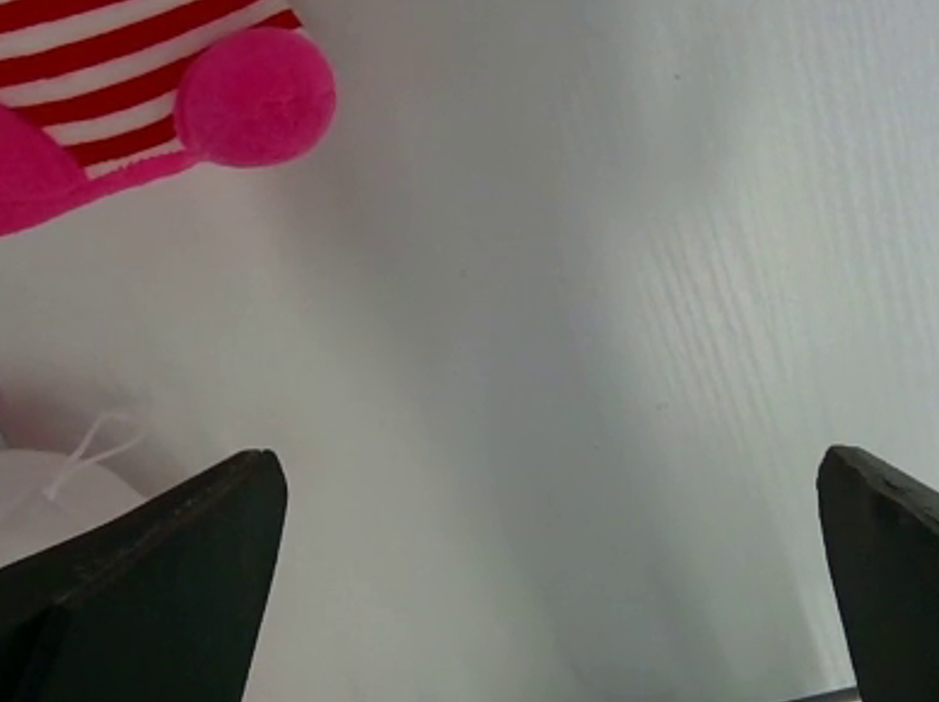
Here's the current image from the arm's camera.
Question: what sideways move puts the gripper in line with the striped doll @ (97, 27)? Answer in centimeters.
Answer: left by 11.1 cm

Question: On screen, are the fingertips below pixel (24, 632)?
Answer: no

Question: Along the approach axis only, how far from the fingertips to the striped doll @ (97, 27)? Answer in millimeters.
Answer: 127 mm

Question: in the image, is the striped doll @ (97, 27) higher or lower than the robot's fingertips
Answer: higher

